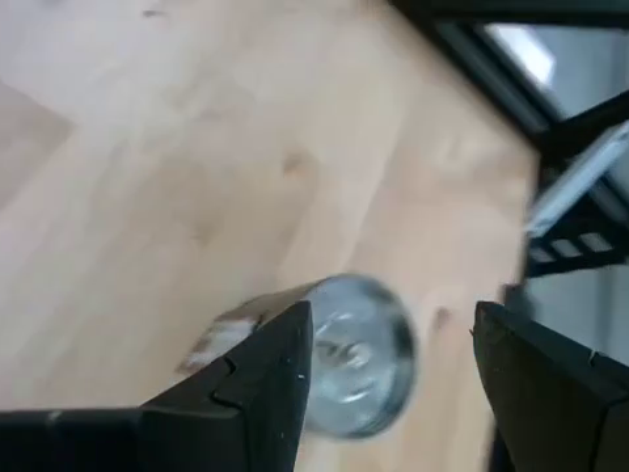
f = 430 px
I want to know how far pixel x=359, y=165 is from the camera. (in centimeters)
34.3

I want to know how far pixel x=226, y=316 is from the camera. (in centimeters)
25.7

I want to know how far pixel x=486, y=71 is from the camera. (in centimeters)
45.0

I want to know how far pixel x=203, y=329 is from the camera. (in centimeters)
25.2

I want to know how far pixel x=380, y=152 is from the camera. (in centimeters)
35.9

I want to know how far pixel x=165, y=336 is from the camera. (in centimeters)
24.1

